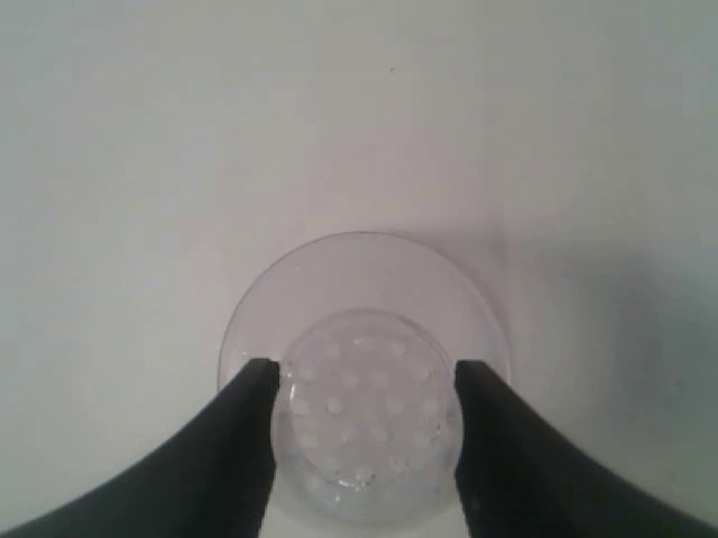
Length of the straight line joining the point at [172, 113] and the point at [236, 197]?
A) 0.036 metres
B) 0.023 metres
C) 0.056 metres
A
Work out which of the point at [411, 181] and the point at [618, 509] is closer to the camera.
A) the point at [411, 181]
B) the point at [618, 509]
B
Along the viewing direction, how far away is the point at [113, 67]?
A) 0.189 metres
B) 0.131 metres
A
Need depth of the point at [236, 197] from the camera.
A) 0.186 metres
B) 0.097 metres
A
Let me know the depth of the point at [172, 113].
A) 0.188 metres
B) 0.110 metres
A
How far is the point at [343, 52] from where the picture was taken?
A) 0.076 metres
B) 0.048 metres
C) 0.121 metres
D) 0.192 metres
D
